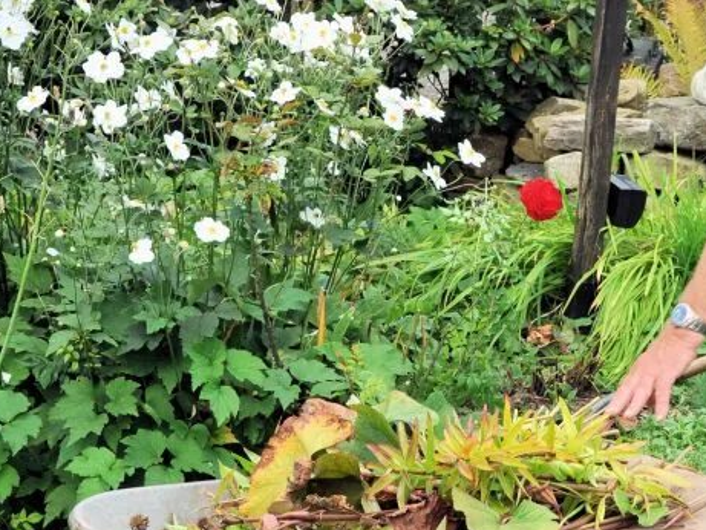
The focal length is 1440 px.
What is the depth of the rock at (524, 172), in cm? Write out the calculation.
Opposite edges: (505, 171), (544, 174)
Actual span: about 18.0 cm
Apparent span = sqrt((544 - 505)^2 + (174 - 171)^2) = 39 px
Depth = focal length * actual span / apparent span = 1440 * 18.0 / 39 = 664.6 cm
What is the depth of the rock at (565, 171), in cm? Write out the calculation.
Opposite edges: (569, 151), (569, 192)
Actual span: about 17.9 cm
Apparent span = 192 - 151 = 41 px
Depth = focal length * actual span / apparent span = 1440 * 17.9 / 41 = 628.7 cm
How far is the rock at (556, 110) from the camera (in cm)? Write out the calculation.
Opposite edges: (526, 120), (585, 104)
Actual span: about 28.7 cm
Apparent span = sqrt((585 - 526)^2 + (120 - 104)^2) = 61 px
Depth = focal length * actual span / apparent span = 1440 * 28.7 / 61 = 677.5 cm
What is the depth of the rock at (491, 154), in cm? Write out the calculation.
Opposite edges: (489, 132), (489, 177)
Actual span: about 21.8 cm
Apparent span = 177 - 132 = 45 px
Depth = focal length * actual span / apparent span = 1440 * 21.8 / 45 = 697.6 cm
